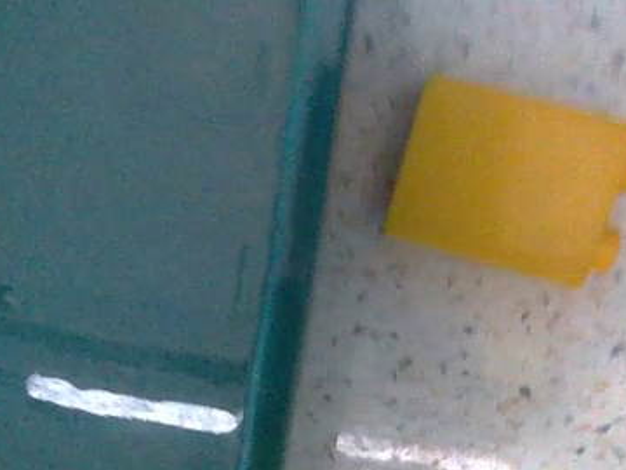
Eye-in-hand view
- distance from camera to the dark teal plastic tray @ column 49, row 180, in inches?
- 6.4 inches
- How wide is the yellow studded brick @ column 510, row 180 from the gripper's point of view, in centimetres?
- 3.8 centimetres
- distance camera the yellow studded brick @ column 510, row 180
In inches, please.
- 4.9 inches
